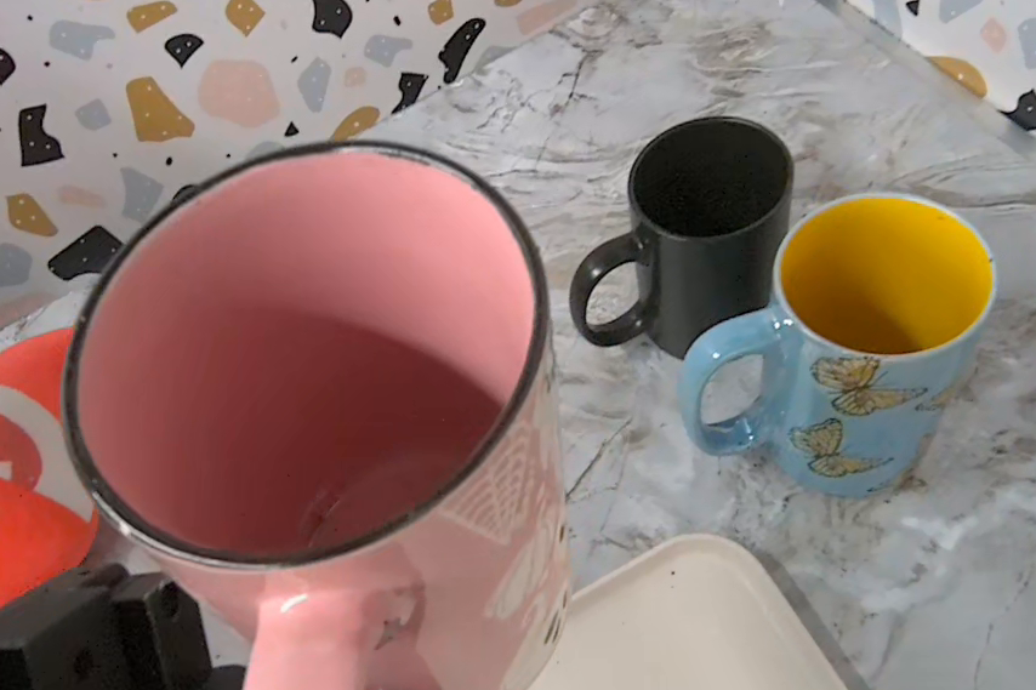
[request] If the wrist camera rolled 180 degrees about its lens axis, on which side of the black mug at (711, 175) would the blue butterfly mug at (905, 307) appear, left or right?
[reply] left
[request] If the arm adds an item to the left end of the row formed by the blue butterfly mug at (905, 307) and the pink mug at (347, 241), which one does it go next to, the pink mug at (347, 241) or the blue butterfly mug at (905, 307)?
[reply] the pink mug
[request] If detections are sorted by top-left-origin y in ascending order, which comes first, the blue butterfly mug at (905, 307) or the black mug at (711, 175)?
[reply] the black mug
[request] Which direction should a lid resting on the pink mug at (347, 241) be shifted in the image to cover the black mug at (711, 175) instead, left or right?
[reply] right
[request] In the OpenGL convention, where the camera looks down the negative z axis, which object has the more negative z value, the black mug at (711, 175) or the pink mug at (347, 241)?
[reply] the black mug
[request] Would the pink mug at (347, 241) need a longer hook than the blue butterfly mug at (905, 307) to pull it in to the camera?
[reply] no
